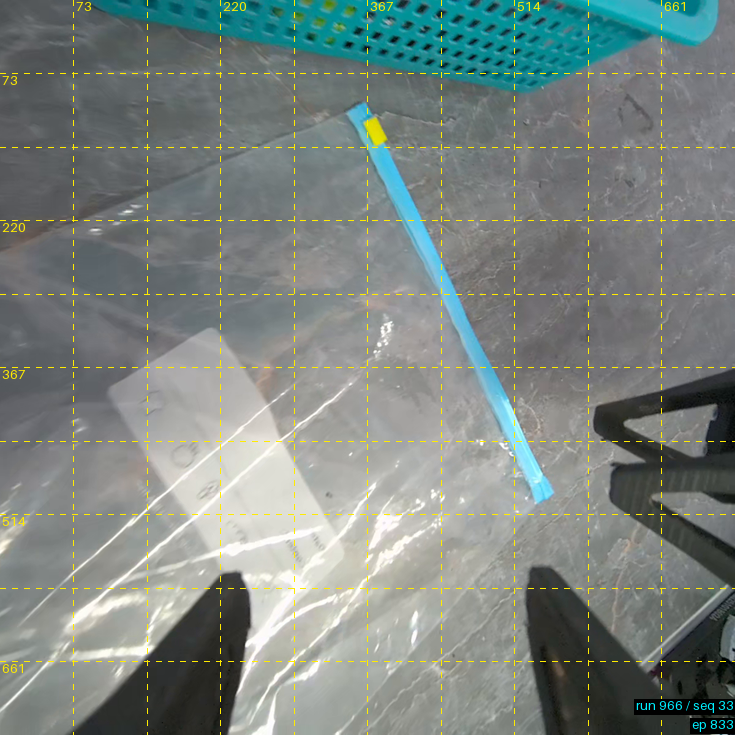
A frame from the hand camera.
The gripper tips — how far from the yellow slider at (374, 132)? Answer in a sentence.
Measured from the fingertips, the yellow slider at (374, 132) is 23.8 centimetres away.
